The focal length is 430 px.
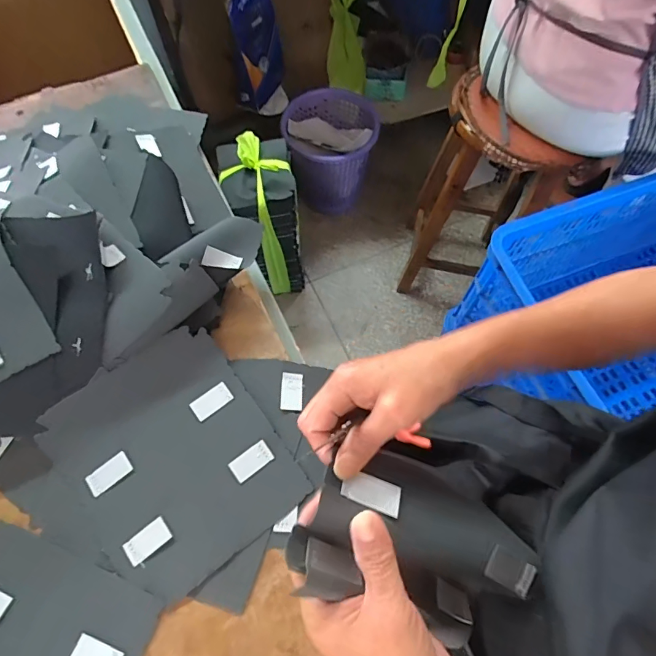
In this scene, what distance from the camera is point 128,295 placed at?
38.0 cm

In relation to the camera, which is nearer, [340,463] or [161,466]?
[340,463]

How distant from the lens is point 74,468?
1.217 ft

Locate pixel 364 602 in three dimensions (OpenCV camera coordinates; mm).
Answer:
(18, 139, 217)

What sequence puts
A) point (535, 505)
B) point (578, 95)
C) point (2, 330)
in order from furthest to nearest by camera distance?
point (578, 95) > point (2, 330) > point (535, 505)

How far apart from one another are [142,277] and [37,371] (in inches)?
4.58

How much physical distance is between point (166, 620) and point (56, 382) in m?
0.212

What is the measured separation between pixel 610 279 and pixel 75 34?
142.3 cm

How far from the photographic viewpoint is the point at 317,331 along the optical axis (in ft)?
4.318

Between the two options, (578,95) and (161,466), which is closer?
(161,466)

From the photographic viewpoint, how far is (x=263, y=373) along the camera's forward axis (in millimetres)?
413

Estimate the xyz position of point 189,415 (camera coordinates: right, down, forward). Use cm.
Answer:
(-12.7, 8.0, 39.3)

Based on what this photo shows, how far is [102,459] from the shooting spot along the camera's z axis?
0.376 meters

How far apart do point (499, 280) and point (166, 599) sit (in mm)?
601

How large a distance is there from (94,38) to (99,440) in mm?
1256

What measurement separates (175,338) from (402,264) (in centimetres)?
107.1

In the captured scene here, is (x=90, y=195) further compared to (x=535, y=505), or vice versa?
(x=90, y=195)

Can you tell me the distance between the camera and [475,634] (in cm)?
31.3

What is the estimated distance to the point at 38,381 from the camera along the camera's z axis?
363 mm

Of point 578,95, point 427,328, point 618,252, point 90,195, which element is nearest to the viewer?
point 90,195

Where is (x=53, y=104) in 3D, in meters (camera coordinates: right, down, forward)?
(-0.379, -0.308, 0.592)

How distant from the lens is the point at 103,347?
0.376 metres

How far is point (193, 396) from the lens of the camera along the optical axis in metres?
0.400
